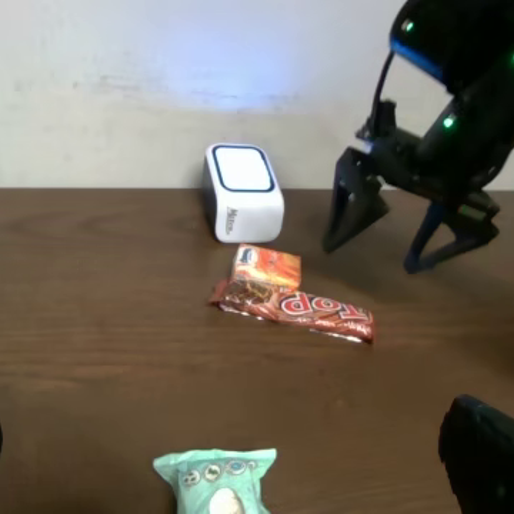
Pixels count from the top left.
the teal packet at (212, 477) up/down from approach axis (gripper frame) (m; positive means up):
-0.190
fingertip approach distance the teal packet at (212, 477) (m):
0.137
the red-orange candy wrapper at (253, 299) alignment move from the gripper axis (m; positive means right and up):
0.037, -0.179
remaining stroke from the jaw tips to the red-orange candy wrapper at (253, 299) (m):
0.344
